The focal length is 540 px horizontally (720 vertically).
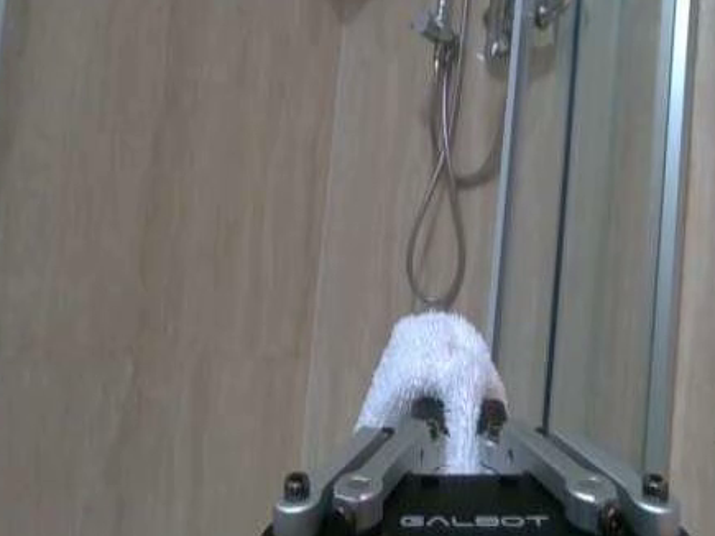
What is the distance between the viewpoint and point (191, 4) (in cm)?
112.6

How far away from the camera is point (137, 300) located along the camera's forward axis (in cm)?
110.1

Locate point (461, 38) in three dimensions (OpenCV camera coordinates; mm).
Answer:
(228, -373, 1123)

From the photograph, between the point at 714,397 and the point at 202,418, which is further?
the point at 202,418

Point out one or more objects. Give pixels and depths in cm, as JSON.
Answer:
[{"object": "towel", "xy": [434, 365], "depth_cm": 21.0}, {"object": "shower hose", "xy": [442, 165], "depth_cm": 114.0}]

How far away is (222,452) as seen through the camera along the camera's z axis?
125.1 centimetres

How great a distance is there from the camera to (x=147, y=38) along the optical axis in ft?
3.521

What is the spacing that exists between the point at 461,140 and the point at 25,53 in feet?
2.573

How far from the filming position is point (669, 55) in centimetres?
80.7

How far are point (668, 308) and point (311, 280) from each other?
85.4cm

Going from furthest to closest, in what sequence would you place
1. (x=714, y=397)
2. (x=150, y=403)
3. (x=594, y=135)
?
1. (x=150, y=403)
2. (x=594, y=135)
3. (x=714, y=397)

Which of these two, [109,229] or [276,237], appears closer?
[109,229]

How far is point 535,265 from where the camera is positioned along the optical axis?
87.6 cm

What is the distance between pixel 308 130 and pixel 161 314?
1.561ft

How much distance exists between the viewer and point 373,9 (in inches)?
52.44

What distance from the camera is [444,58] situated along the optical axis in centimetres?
113.1

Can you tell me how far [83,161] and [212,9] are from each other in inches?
13.83

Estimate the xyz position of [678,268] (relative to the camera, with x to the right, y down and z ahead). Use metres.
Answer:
(0.511, 0.002, 0.787)
